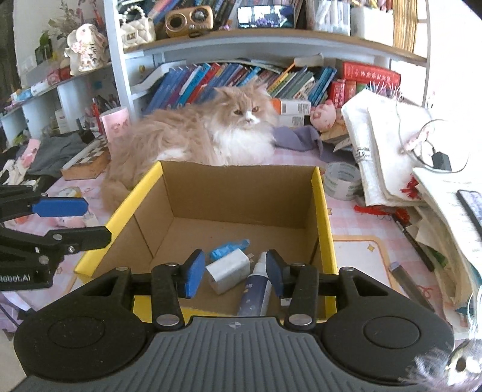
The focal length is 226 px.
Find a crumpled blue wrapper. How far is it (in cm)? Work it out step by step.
Pixel: (229, 247)
Endpoints: (209, 256), (249, 241)
Size in pixels = sqrt((249 - 209)^2 + (256 - 241)^2) = 43 px
Physical size ≈ 5.7 cm
Depth = focal length * physical size / size in pixels = 226 * 5.7 / 43 = 30.0 cm
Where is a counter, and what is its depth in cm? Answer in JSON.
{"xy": [355, 226], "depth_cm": 35.4}
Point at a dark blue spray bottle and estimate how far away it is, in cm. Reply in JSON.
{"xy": [256, 288], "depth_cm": 24.4}
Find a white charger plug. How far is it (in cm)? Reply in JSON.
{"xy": [227, 270], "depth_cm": 25.8}
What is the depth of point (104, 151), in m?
0.583
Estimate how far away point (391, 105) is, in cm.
42.5
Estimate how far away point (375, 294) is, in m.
0.066
